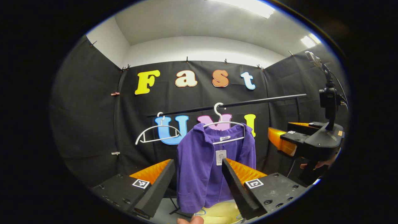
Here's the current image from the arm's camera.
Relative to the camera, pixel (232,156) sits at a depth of 44 centimetres.
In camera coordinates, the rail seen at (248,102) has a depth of 39 centimetres.
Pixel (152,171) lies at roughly 10 centimetres from the camera.
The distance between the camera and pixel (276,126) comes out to 93 centimetres.
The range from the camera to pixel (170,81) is 100 centimetres.
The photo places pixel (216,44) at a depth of 148 centimetres.
